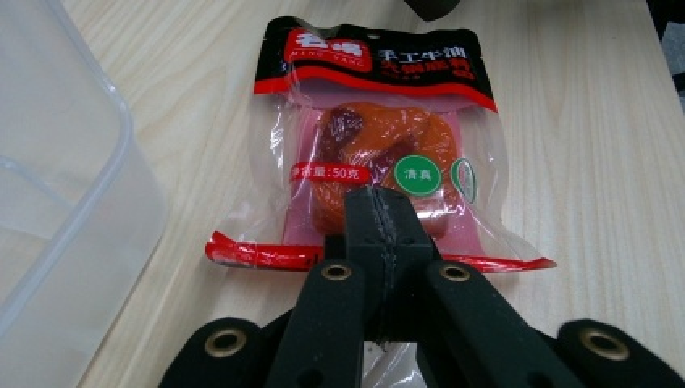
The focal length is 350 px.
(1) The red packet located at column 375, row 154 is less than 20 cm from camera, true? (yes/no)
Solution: yes
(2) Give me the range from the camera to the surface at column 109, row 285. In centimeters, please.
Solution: 10.3 cm
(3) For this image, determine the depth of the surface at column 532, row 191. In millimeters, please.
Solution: 151 mm
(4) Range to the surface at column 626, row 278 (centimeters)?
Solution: 13.3 cm
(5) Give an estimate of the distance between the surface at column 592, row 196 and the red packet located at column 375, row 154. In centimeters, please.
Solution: 10.0 cm
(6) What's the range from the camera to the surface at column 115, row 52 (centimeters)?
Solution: 18.4 cm
